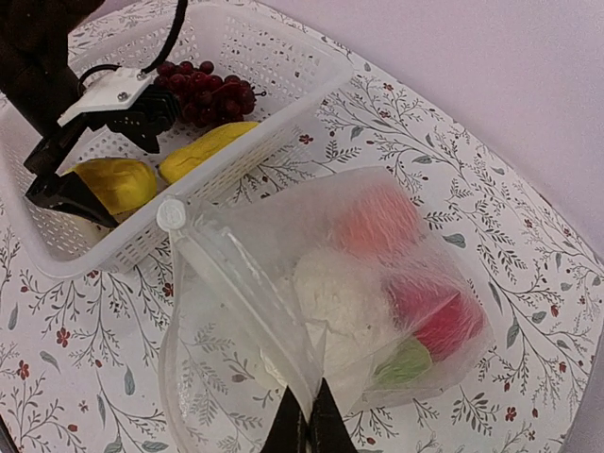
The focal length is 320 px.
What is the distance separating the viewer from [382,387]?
24.2 centimetres

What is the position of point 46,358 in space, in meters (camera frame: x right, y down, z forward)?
(-0.245, 0.128, 0.221)

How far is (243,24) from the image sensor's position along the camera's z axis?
0.356m

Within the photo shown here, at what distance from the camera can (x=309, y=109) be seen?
260mm

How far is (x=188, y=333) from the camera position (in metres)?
0.253

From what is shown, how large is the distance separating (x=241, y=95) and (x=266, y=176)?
9.8 cm

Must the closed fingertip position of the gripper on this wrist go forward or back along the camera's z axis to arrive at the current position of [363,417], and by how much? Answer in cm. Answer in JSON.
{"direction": "forward", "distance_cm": 14.8}

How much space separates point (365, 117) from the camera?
1.393 ft

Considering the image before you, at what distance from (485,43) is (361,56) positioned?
228mm

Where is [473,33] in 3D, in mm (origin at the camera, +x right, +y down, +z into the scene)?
(243, -273, 360)

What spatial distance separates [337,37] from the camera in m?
0.529

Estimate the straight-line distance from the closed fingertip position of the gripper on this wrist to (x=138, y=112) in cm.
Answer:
19.1

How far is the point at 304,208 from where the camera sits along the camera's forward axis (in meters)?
0.316

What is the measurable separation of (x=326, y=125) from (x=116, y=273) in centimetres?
30.4

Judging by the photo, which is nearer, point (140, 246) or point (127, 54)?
point (140, 246)

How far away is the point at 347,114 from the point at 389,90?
0.107 m

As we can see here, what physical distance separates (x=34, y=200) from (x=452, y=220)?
42.9cm

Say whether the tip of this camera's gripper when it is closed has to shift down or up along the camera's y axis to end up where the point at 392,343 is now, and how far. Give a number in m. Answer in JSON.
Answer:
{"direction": "down", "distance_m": 0.046}

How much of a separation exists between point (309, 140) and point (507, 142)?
0.318m

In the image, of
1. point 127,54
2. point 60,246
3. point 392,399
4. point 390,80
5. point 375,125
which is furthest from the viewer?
point 390,80

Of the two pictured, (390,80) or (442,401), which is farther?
(390,80)

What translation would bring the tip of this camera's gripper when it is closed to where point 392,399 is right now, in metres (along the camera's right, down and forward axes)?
(0.076, 0.100, 0.150)

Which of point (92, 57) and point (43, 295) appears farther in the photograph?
point (92, 57)

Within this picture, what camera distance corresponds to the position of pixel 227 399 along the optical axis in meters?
0.235

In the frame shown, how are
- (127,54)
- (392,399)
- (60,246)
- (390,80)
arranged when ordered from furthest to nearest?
(390,80) > (127,54) > (392,399) > (60,246)

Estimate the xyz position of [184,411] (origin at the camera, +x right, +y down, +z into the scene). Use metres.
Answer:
(-0.099, 0.156, 0.225)

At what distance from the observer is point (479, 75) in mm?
394
